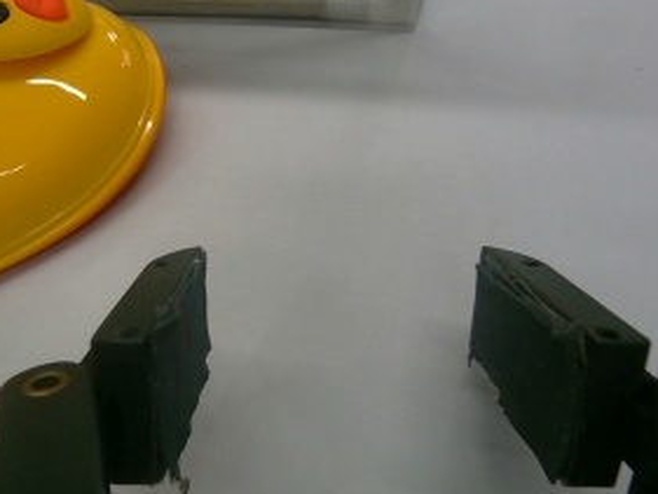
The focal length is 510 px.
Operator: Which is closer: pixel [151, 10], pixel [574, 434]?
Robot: pixel [574, 434]
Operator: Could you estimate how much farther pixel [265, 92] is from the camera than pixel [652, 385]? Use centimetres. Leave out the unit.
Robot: 10.9
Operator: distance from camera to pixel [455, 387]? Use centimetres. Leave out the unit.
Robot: 11.4
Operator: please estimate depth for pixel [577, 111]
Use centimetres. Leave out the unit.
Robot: 15.9
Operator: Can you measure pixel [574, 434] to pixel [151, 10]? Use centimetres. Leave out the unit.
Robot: 21.5
